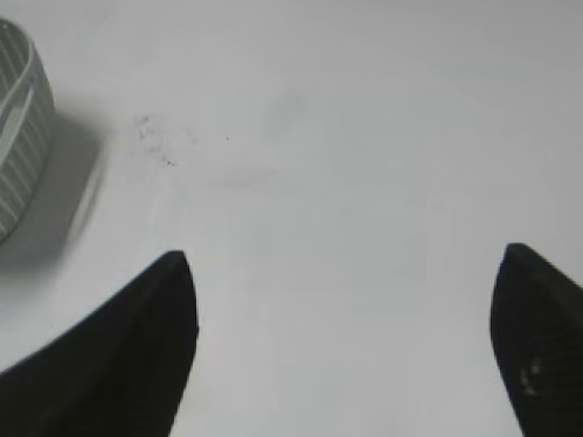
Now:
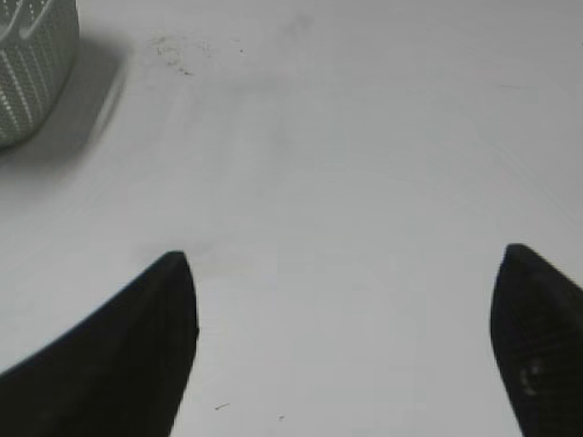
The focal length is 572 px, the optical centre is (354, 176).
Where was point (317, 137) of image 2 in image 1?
[297, 247]
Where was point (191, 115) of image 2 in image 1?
[171, 215]
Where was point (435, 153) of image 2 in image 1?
[413, 272]
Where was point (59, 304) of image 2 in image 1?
out of view
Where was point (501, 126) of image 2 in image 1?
[484, 242]
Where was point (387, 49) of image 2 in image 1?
[377, 138]
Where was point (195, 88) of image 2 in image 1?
[177, 180]
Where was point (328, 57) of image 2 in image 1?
[316, 146]
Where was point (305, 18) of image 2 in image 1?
[296, 93]
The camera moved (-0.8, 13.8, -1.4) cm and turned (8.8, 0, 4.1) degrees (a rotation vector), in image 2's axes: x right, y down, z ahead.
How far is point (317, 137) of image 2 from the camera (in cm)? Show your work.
Match in image 1: (297, 247)
Lens distortion: small
With the camera's turn undone = (297, 247) rotated by (-8.8, 0, -4.1) degrees = (304, 343)
Disparity in y = 343 − 137 = 206 px
Pixels from centre = 343 − 176 = 167 px
Depth = (focal length × move down − pixels from centre × move ahead) / disparity = (572 × 13.8 − 167 × (-1.4)) / 206 = (7893.6 − (-233.8)) / 206 = 8127.4 / 206 = 39.5 cm
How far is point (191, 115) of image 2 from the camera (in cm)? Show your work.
Match in image 1: (171, 215)
Lens distortion: small
With the camera's turn undone = (171, 215) rotated by (-8.8, 0, -4.1) degrees = (173, 318)
Disparity in y = 318 − 115 = 203 px
Pixels from centre = 318 − 176 = 142 px
Depth = (focal length × move down − pixels from centre × move ahead) / disparity = (572 × 13.8 − 142 × (-1.4)) / 203 = (7893.6 − (-198.8)) / 203 = 8092.4 / 203 = 39.9 cm
